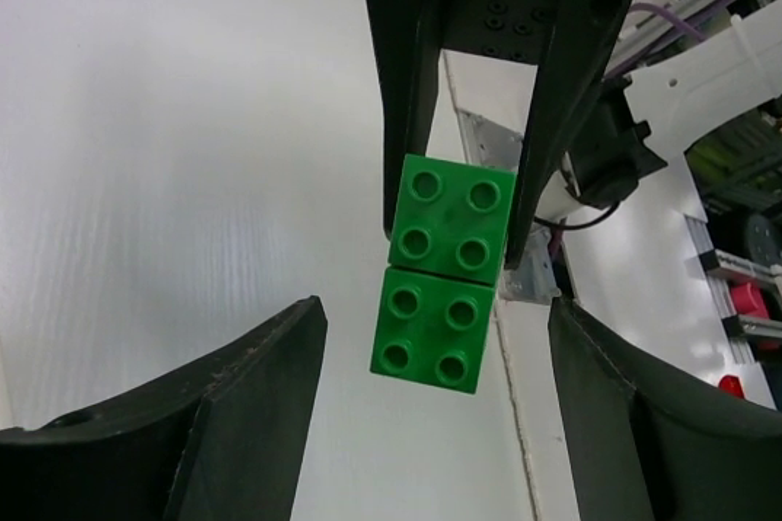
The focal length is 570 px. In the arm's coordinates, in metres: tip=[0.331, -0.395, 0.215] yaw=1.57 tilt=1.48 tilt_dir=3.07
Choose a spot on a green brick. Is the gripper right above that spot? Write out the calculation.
Green brick: pixel (430, 342)
Spot straight below the gripper: (411, 326)
Gap right in the image ≈ 0.006 m
Gap up in the image ≈ -0.003 m
Image right, in the arm's axes = (cos(yaw), sin(yaw)) = (cos(1.57), sin(1.57)) = (0.001, 1.000)
Image up, in the arm's axes = (-sin(yaw), cos(yaw)) = (-1.000, 0.001)
Move = gap right * image right + gap up * image up = 0.006 * (0.001, 1.000) + (-0.003) * (-1.000, 0.001) = (0.003, 0.006) m
Goal = tip + move = (0.331, -0.395) + (0.003, 0.006) = (0.334, -0.389) m
Distance to move = sqrt(0.003^2 + 0.006^2) = 0.007 m
Lined up (within 0.02 m)? 0.007 < 0.02, so yes
